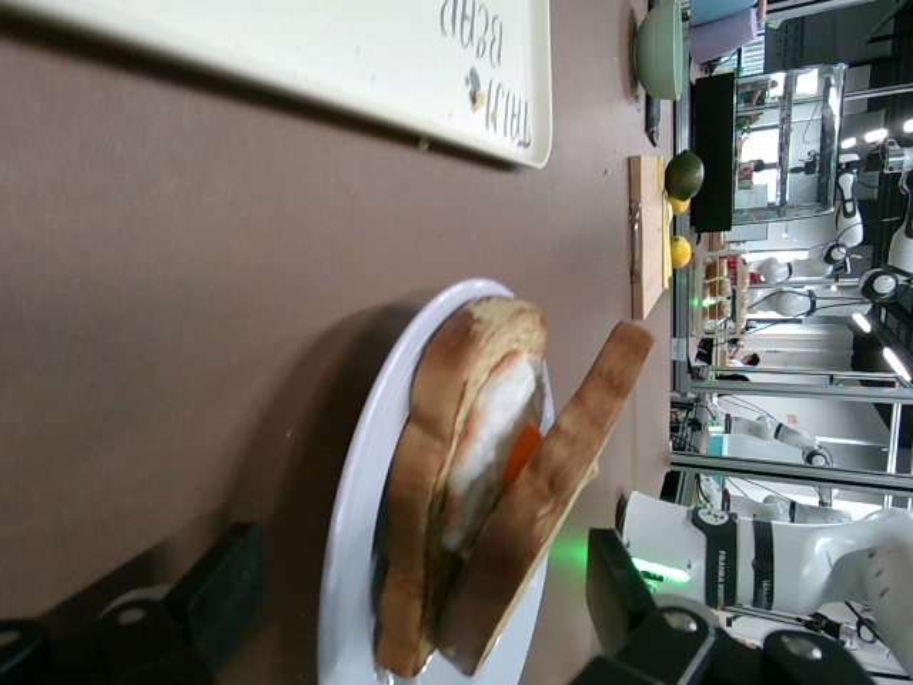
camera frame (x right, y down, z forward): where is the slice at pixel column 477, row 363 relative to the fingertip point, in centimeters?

(1.6, -5.7, 3.4)

